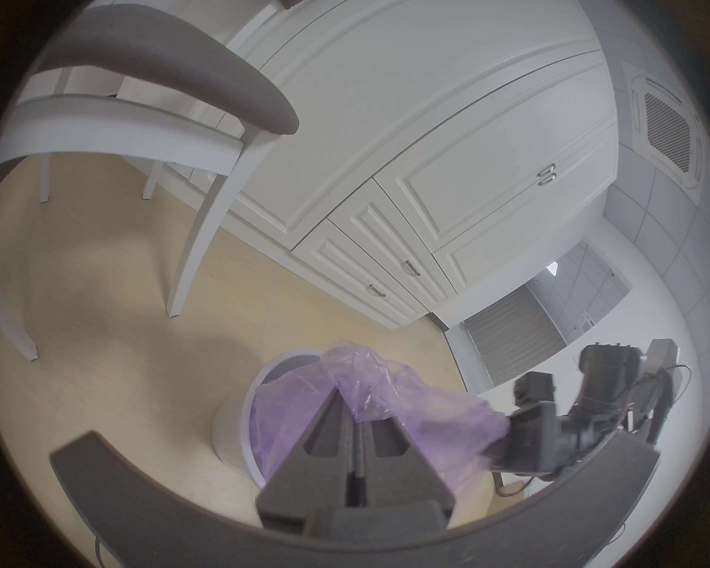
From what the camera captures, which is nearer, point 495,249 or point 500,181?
point 500,181

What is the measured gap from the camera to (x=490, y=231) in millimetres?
680

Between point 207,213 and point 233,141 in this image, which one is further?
point 207,213

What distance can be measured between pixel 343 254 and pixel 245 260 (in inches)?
13.26

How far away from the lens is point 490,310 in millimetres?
5499

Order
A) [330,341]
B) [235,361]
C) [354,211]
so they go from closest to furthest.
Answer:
1. [235,361]
2. [354,211]
3. [330,341]

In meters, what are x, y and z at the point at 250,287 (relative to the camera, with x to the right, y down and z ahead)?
(-0.315, 0.007, 0.537)

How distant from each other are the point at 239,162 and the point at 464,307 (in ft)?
8.230

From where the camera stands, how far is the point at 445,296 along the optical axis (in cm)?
95.7

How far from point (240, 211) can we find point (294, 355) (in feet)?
1.616

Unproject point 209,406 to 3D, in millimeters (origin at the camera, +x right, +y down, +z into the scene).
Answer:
(-287, 240, 281)

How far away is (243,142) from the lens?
148 mm

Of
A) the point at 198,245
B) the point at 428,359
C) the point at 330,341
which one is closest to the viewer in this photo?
the point at 198,245

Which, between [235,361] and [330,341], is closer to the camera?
[235,361]

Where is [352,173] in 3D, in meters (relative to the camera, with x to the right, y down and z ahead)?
(-0.006, -0.307, 0.482)

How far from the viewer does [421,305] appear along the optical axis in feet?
3.236

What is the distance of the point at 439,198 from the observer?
22.14 inches

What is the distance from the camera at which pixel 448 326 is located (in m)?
2.433

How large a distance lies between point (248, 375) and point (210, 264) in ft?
1.044

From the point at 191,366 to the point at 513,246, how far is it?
1240mm

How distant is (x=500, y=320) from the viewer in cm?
524.7

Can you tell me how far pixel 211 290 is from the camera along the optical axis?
0.423 meters

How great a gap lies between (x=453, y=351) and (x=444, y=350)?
543 mm
